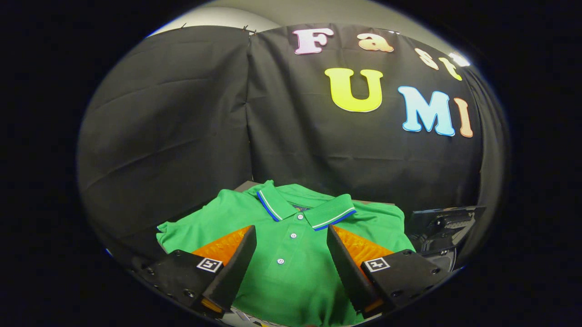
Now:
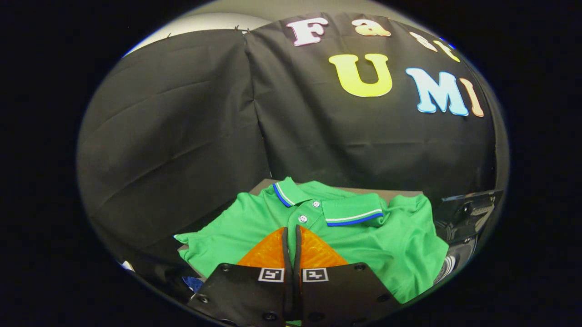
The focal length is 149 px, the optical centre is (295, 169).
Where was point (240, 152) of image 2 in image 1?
[225, 153]
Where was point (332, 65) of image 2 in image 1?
[327, 77]
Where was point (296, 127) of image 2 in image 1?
[282, 135]
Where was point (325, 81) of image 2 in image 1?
[317, 92]
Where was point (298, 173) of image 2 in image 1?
[279, 179]
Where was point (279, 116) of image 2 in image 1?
[268, 122]
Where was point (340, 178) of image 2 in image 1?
[318, 188]
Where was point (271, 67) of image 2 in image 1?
[268, 73]
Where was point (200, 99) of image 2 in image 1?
[196, 96]
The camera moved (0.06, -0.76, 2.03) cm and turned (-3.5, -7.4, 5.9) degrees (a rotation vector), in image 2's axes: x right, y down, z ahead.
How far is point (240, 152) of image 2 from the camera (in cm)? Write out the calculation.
Same point in image 1: (225, 153)
Lens distortion: too large to triangulate
Estimated depth ≈ 75.5 cm
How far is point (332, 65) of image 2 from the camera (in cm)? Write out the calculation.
Same point in image 1: (327, 77)
Lens distortion: too large to triangulate
Estimated depth ≈ 57.9 cm
